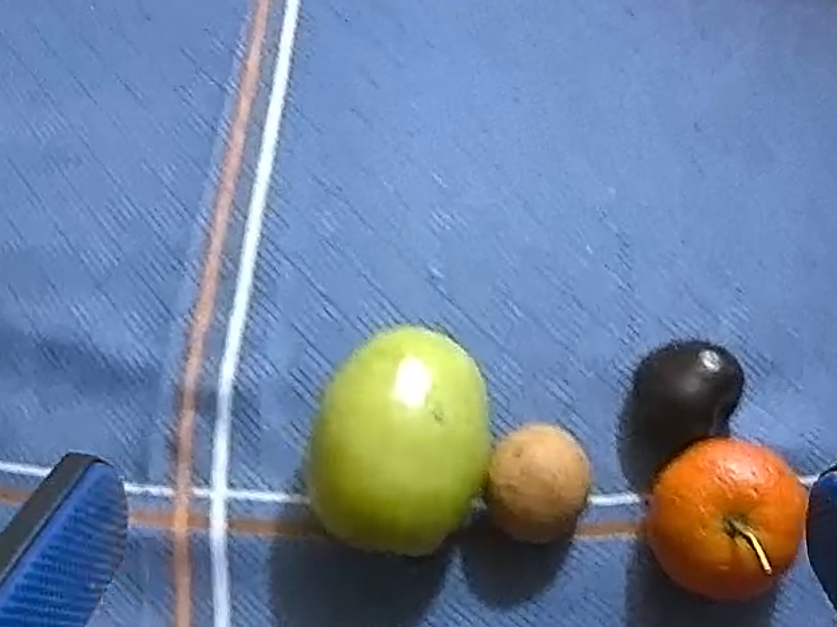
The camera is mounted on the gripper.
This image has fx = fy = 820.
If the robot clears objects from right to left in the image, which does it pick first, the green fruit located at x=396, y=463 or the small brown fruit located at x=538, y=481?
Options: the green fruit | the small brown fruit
the small brown fruit
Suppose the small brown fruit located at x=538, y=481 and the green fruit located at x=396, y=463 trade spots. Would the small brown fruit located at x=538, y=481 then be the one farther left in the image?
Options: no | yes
yes
